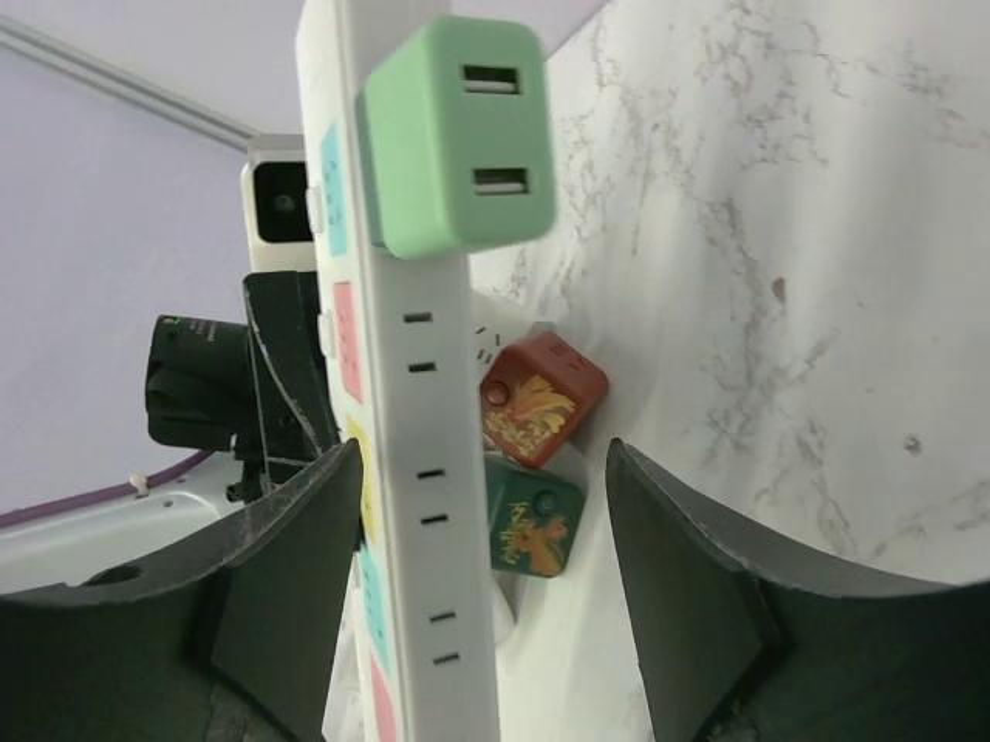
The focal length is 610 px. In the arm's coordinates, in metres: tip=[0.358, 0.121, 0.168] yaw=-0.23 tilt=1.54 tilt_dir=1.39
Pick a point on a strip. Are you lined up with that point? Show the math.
Strip: at (410, 449)
Going straight down, the gripper lands at: (846, 569)
Gap right in the picture ≈ -0.016 m
Gap up in the picture ≈ 0.006 m
Picture right, in the arm's axes = (cos(yaw), sin(yaw)) = (cos(-0.23), sin(-0.23)) = (0.974, -0.228)
Picture up, in the arm's axes = (-sin(yaw), cos(yaw)) = (0.228, 0.974)
Move = gap right · picture right + gap up · picture up = -0.016 · (0.974, -0.228) + 0.006 · (0.228, 0.974) = (-0.014, 0.009) m
Target = tip + move = (0.358, 0.121) + (-0.014, 0.009) = (0.344, 0.130) m
Length of the move = √((-0.014)² + 0.009²) = 0.017 m
Lined up (within 0.02 m)? 0.017 < 0.02, so yes
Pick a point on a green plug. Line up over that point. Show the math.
Green plug: at (460, 132)
Going straight down, the gripper lands at: (846, 569)
Gap right in the picture ≈ 0.057 m, ignoring height (the point only appears left of the landing spot because of the viewpoint)
Gap up in the picture ≈ 0.027 m
Picture right, in the arm's axes = (cos(yaw), sin(yaw)) = (cos(-0.23), sin(-0.23)) = (0.974, -0.228)
Picture up, in the arm's axes = (-sin(yaw), cos(yaw)) = (0.228, 0.974)
Move = gap right · picture right + gap up · picture up = 0.057 · (0.974, -0.228) + 0.027 · (0.228, 0.974) = (0.062, 0.013) m
Target = tip + move = (0.358, 0.121) + (0.062, 0.013) = (0.420, 0.134) m
Length of the move = √(0.062² + 0.013²) = 0.063 m
Lined up before the move (within 0.02 m)? 0.063 ≥ 0.02, so no
